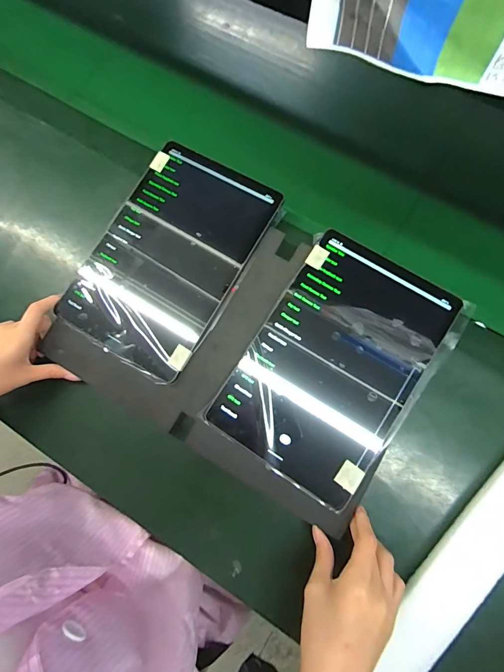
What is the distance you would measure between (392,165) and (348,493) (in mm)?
427

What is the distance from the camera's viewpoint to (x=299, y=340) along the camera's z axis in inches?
15.48

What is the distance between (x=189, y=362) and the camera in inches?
15.63

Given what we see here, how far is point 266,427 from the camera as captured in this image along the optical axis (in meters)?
0.375

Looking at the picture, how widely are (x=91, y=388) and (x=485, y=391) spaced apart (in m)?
0.451

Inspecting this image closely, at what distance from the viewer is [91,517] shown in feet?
1.260

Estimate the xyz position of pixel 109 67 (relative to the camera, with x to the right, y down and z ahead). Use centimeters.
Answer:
(-22.6, -42.6, 57.3)

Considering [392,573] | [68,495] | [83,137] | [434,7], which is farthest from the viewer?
[83,137]

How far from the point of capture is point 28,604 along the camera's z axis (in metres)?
0.237

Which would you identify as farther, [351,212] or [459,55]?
[351,212]

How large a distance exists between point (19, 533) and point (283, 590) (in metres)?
0.258

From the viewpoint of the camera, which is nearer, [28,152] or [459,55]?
[459,55]

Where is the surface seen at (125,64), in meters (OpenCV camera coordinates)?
(-0.200, -0.429, 0.571)

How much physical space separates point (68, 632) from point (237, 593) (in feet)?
0.592

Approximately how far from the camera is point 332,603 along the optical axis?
29.2 centimetres

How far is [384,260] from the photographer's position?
403 mm

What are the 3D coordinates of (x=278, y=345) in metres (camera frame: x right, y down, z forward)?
(0.028, 0.010, 0.393)

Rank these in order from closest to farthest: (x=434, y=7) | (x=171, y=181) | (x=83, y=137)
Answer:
(x=434, y=7), (x=171, y=181), (x=83, y=137)

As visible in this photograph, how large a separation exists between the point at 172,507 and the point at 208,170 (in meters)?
0.394

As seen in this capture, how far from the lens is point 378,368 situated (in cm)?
38.4

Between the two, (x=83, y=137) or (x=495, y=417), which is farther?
(x=83, y=137)

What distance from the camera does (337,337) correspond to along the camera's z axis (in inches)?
15.38

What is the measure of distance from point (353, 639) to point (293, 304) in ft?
0.975
